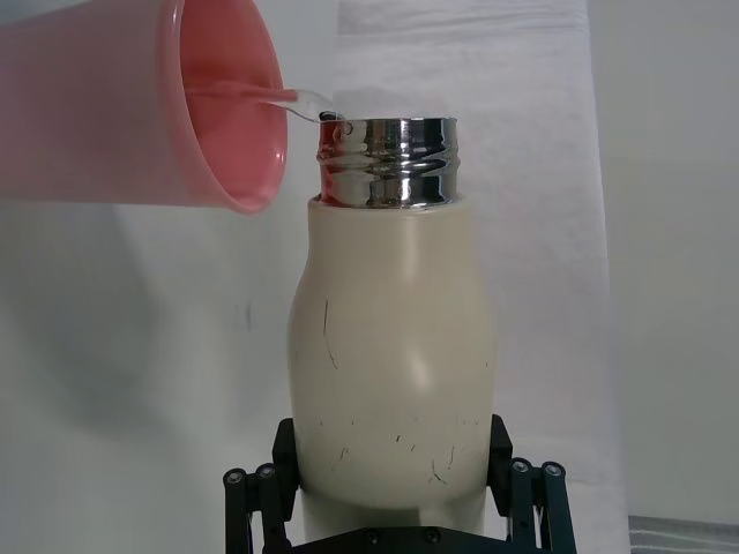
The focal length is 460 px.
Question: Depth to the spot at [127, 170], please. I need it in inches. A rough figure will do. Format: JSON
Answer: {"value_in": 5}

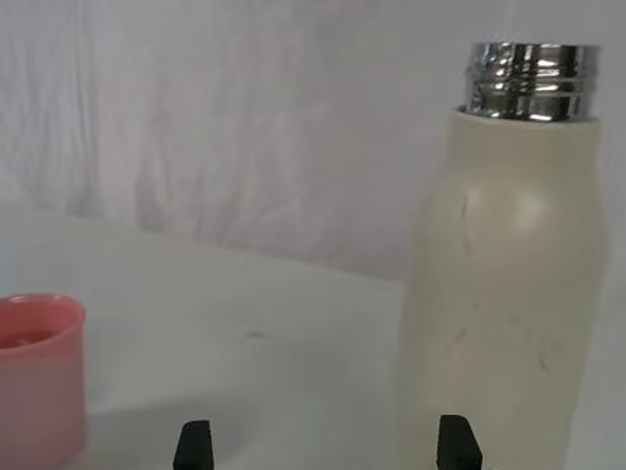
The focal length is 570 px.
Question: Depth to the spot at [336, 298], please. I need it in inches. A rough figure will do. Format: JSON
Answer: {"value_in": 21}

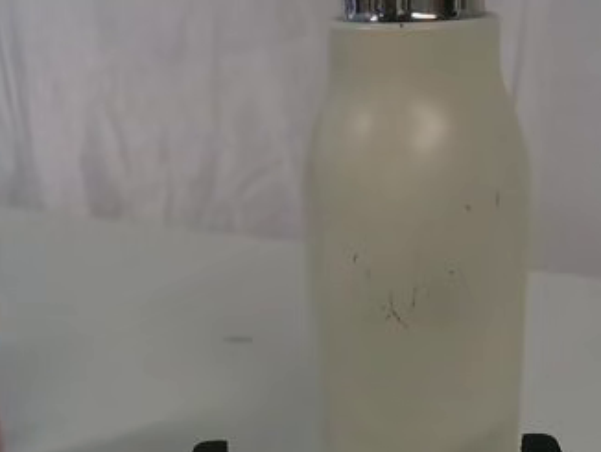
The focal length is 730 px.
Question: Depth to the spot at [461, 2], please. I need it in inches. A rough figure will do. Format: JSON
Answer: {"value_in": 7}

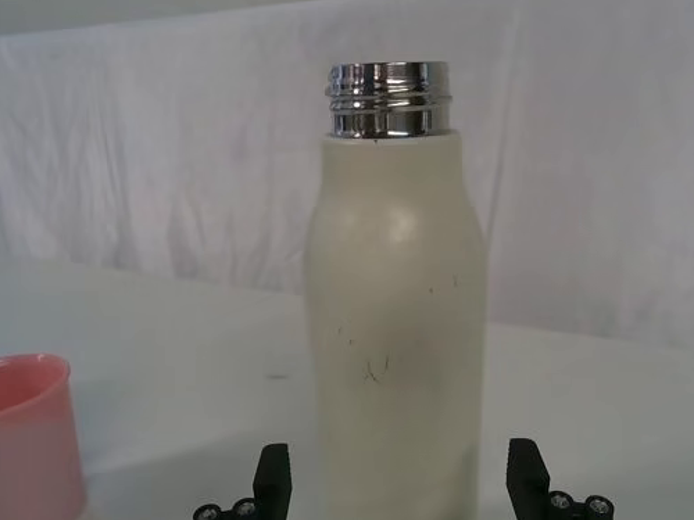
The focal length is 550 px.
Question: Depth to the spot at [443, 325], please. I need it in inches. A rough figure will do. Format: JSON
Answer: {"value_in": 6}

